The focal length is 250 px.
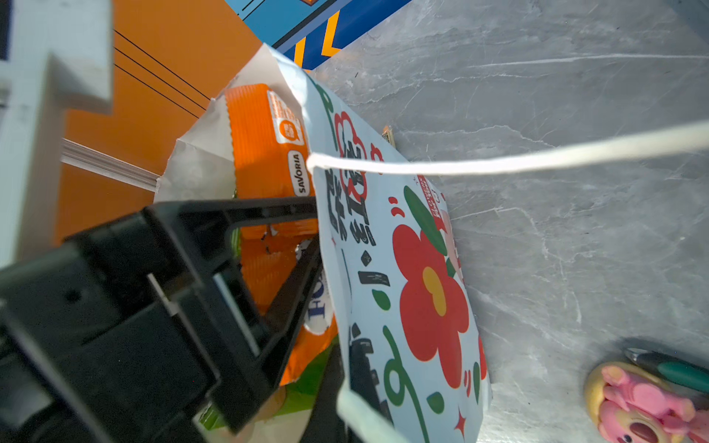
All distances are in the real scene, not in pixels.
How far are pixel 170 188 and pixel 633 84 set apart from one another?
0.457 metres

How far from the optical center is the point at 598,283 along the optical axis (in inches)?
9.47

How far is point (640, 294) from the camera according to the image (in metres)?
0.225

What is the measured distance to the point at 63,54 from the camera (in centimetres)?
6.9

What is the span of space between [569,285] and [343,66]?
0.494 metres

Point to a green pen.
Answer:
(675, 368)

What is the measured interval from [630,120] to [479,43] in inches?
8.31

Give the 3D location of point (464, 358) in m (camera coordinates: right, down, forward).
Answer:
(0.086, 0.098, 0.181)

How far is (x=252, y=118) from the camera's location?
0.117 m

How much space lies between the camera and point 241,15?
1.541ft

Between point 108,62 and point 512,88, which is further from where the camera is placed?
point 512,88

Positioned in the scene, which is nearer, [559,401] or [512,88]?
[559,401]

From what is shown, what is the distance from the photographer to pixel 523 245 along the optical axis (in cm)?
27.8

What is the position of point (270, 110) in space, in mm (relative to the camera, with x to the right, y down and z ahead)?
(-37, -47, 120)

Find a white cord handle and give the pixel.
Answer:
(499, 161)

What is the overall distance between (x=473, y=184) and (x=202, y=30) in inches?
21.95

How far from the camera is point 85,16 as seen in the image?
7.1 centimetres

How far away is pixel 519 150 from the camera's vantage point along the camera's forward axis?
0.306 m

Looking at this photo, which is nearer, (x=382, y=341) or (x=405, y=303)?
(x=382, y=341)
